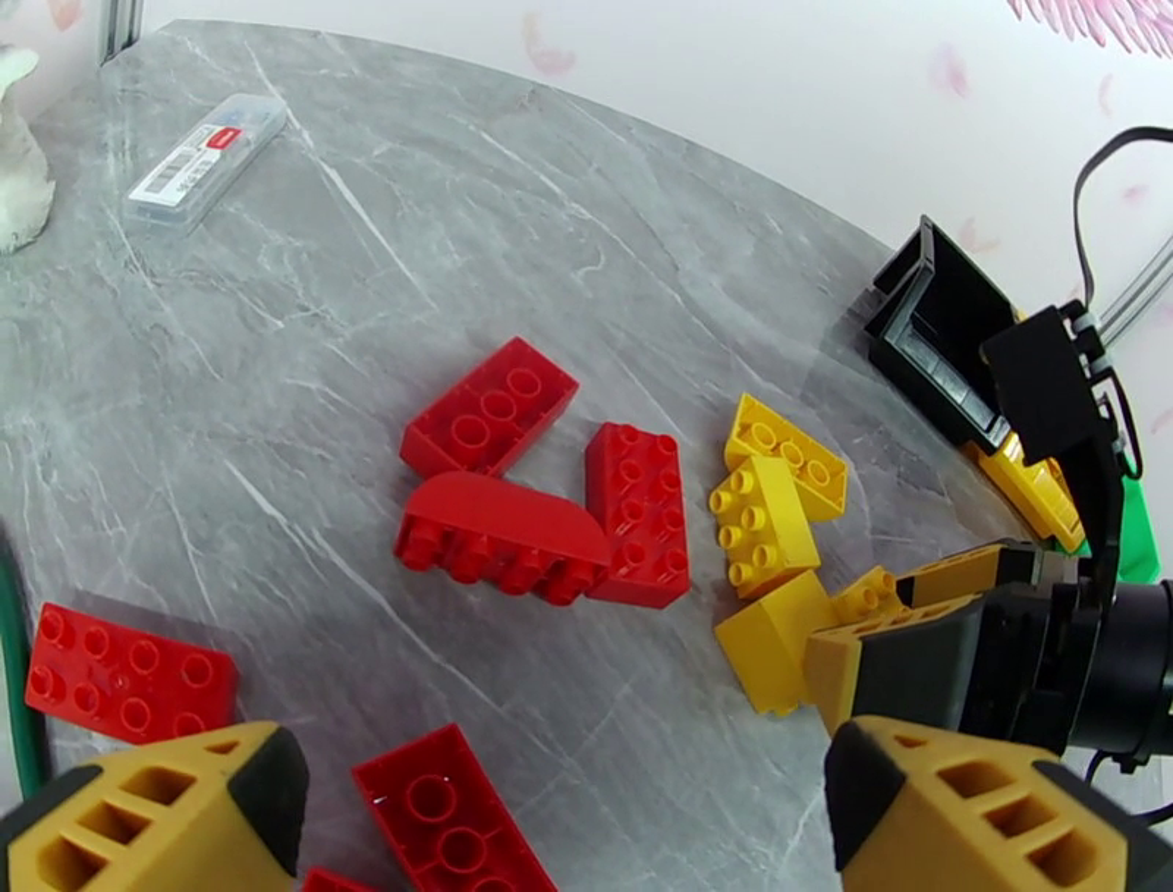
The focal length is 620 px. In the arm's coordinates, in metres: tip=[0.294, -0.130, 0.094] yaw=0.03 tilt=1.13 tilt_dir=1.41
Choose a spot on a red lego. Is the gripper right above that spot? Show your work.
Red lego: pixel (453, 838)
Spot straight below the gripper: (482, 787)
Error right in the picture ≈ -0.006 m
Error up in the picture ≈ -0.015 m
Picture right, in the arm's axes = (cos(yaw), sin(yaw)) = (cos(0.03), sin(0.03)) = (1.000, 0.030)
Picture up, in the arm's axes = (-sin(yaw), cos(yaw)) = (-0.030, 1.000)
Move = error right × picture right + error up × picture up = -0.006 × (1.000, 0.030) + (-0.015) × (-0.030, 1.000) = (-0.006, -0.015) m
Target = tip + move = (0.294, -0.130) + (-0.006, -0.015) = (0.288, -0.145) m
Distance to move = √((-0.006)² + (-0.015)²) = 0.016 m
Lined up (within 0.02 m)? 0.016 < 0.02, so yes
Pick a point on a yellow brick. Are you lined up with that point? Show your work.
Yellow brick: pixel (763, 638)
Spot straight below the gripper: (482, 787)
Error right in the picture ≈ 0.098 m
Error up in the picture ≈ 0.052 m
Picture right, in the arm's axes = (cos(yaw), sin(yaw)) = (cos(0.03), sin(0.03)) = (1.000, 0.030)
Picture up, in the arm's axes = (-sin(yaw), cos(yaw)) = (-0.030, 1.000)
Move = error right × picture right + error up × picture up = 0.098 × (1.000, 0.030) + 0.052 × (-0.030, 1.000) = (0.096, 0.055) m
Target = tip + move = (0.294, -0.130) + (0.096, 0.055) = (0.390, -0.075) m
Distance to move = √(0.096² + 0.055²) = 0.111 m
Lined up (within 0.02 m)? 0.111 ≥ 0.02, so no
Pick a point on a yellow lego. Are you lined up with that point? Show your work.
Yellow lego: pixel (760, 432)
Spot straight below the gripper: (482, 787)
Error right in the picture ≈ 0.117 m
Error up in the picture ≈ 0.150 m
Picture right, in the arm's axes = (cos(yaw), sin(yaw)) = (cos(0.03), sin(0.03)) = (1.000, 0.030)
Picture up, in the arm's axes = (-sin(yaw), cos(yaw)) = (-0.030, 1.000)
Move = error right × picture right + error up × picture up = 0.117 × (1.000, 0.030) + 0.150 × (-0.030, 1.000) = (0.113, 0.154) m
Target = tip + move = (0.294, -0.130) + (0.113, 0.154) = (0.407, 0.024) m
Distance to move = √(0.113² + 0.154²) = 0.191 m
Lined up (within 0.02 m)? 0.191 ≥ 0.02, so no
